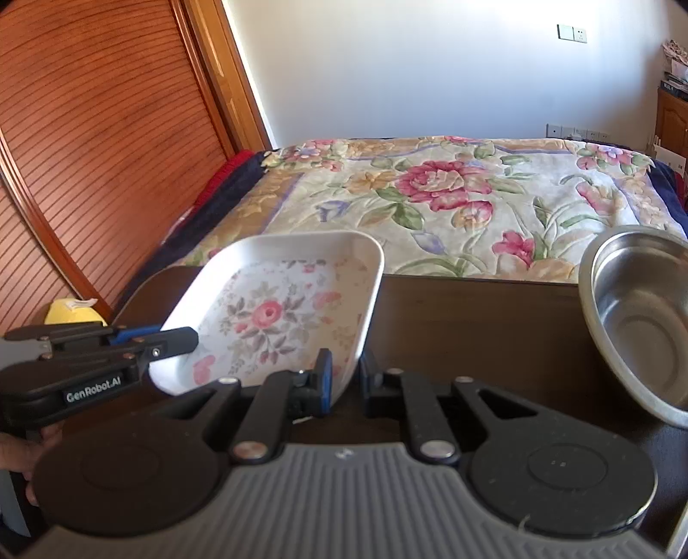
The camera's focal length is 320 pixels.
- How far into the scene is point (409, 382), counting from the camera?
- The camera is 8.9 cm from point (409, 382).
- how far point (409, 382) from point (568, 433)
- approx 4.8 cm
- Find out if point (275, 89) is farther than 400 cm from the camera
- no
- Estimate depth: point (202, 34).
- Roughly 74.0 cm from the viewpoint.
